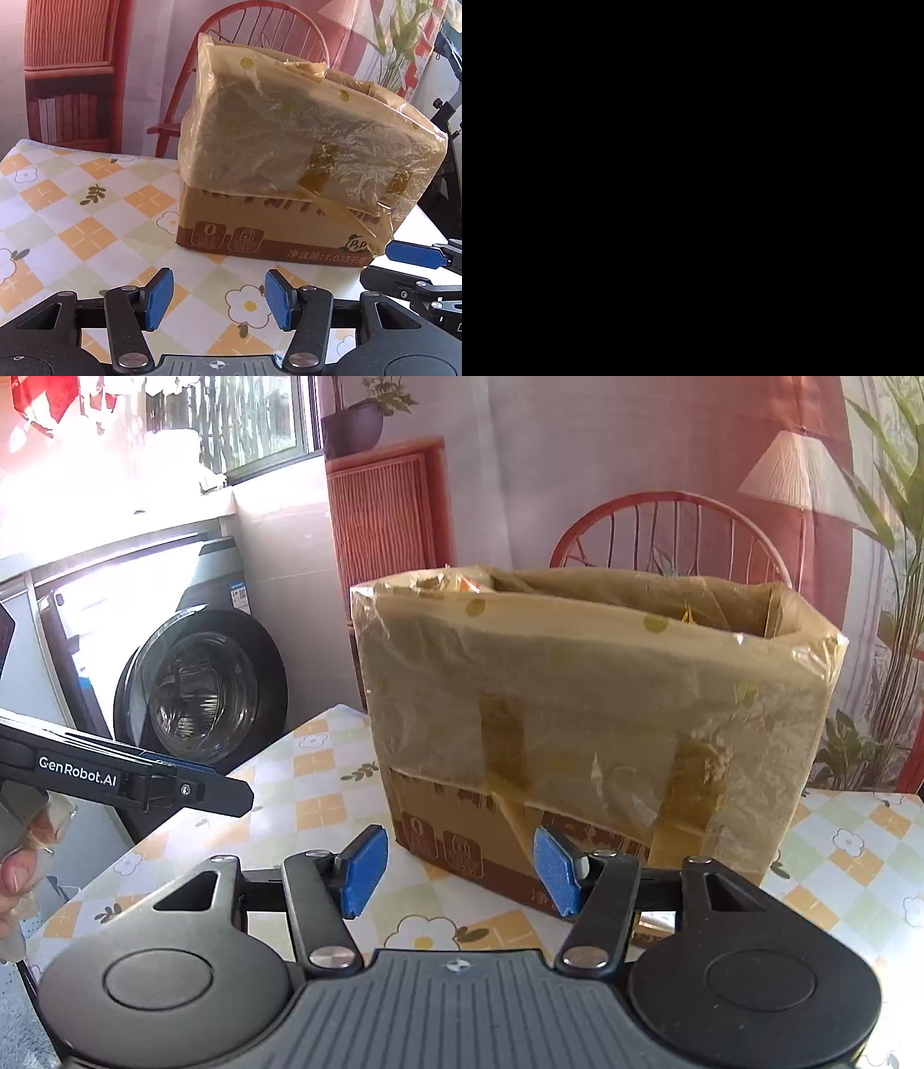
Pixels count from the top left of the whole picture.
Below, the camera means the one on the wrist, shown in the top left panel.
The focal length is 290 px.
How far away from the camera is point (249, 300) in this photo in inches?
11.99

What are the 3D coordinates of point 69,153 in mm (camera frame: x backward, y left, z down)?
(-438, 274, -63)

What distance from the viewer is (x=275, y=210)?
12.07 inches

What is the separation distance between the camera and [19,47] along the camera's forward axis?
1.956 ft

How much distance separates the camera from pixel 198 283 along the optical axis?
1.001 ft

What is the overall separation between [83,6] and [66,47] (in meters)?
0.08

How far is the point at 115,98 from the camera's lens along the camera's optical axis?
53.6 centimetres

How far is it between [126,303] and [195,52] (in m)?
0.57

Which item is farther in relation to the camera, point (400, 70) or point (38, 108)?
point (400, 70)

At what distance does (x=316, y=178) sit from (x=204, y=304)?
17.3 centimetres

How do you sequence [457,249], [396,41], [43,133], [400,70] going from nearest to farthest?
[457,249] → [43,133] → [396,41] → [400,70]

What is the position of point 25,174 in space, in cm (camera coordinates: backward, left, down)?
(-36.1, 31.2, -2.5)

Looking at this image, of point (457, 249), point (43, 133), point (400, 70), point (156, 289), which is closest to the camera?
point (156, 289)

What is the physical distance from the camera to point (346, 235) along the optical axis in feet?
1.12

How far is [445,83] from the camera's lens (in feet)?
3.73

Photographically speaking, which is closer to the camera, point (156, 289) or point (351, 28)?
point (156, 289)

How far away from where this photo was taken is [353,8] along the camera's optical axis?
612 mm

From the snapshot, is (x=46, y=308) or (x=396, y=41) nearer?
(x=46, y=308)

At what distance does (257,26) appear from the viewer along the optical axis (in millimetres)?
569

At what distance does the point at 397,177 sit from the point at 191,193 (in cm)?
23.0

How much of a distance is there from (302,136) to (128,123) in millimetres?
450

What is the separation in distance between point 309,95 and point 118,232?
0.864 feet

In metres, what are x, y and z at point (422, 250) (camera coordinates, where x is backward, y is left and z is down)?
(-0.219, -0.177, 0.054)
